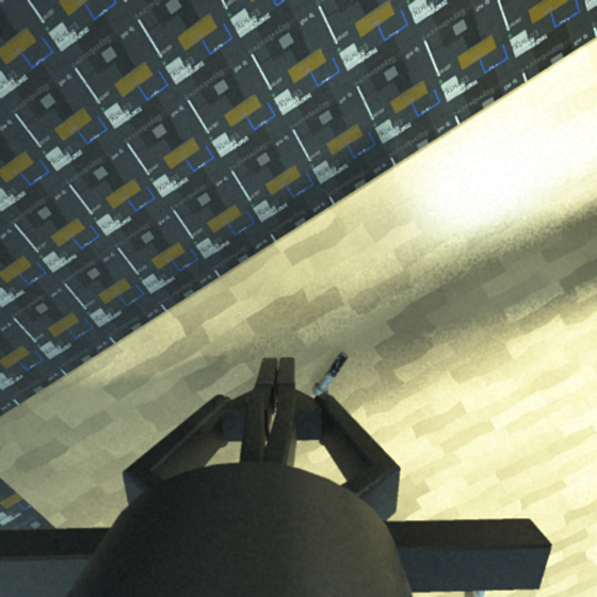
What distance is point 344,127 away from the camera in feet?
2.755

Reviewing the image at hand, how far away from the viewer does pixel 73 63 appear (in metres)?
0.776

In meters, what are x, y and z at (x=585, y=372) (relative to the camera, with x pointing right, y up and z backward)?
(0.248, -0.064, -0.208)

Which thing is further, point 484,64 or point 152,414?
point 484,64

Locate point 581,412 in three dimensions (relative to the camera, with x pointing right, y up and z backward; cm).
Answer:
(25.4, -10.2, -21.6)

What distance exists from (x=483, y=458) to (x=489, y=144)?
265 mm

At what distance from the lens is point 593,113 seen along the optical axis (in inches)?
6.56

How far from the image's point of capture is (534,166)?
172 millimetres

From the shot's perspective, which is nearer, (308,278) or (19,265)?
(308,278)

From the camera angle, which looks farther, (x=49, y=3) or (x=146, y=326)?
(x=49, y=3)

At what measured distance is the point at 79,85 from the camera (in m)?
0.789

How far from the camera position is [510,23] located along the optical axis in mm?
793

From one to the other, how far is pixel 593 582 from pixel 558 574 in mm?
46

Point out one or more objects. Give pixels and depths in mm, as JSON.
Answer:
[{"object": "bolt", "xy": [329, 374], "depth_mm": 191}]

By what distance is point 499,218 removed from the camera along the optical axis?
0.179m

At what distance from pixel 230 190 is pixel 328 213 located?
81.3 centimetres

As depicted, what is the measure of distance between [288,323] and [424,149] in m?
0.158

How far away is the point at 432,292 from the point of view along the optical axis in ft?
0.620
